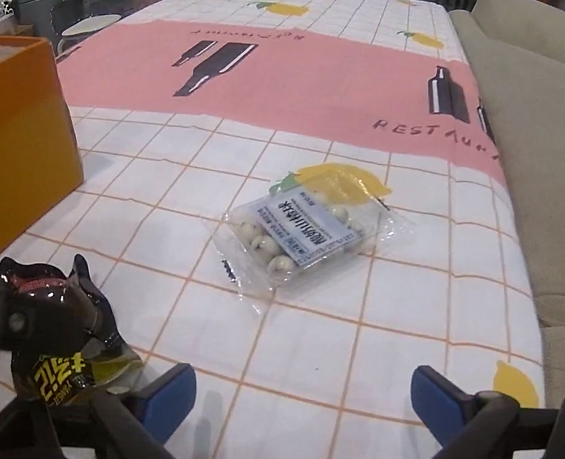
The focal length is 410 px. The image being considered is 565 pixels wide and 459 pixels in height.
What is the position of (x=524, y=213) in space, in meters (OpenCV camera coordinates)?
(0.184, -0.017, 0.274)

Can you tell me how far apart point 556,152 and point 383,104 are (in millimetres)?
187

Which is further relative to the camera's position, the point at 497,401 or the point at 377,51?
the point at 377,51

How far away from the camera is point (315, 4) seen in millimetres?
657

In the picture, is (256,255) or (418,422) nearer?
(418,422)

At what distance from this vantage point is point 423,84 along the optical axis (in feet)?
1.34

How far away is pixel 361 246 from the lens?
0.23 meters

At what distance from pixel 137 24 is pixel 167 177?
1.447 feet

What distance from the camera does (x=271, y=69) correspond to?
1.357ft

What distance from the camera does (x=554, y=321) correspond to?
0.21 metres

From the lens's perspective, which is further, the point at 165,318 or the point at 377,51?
the point at 377,51

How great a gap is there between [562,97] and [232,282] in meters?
0.54

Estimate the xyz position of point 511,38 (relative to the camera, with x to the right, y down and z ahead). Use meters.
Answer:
(0.462, -0.413, 0.688)

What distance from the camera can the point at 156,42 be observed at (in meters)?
0.49

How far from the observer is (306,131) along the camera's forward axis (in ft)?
1.05

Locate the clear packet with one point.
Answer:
(307,232)

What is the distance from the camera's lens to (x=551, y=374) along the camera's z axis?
7.22 inches

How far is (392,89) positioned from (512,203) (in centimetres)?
17.6
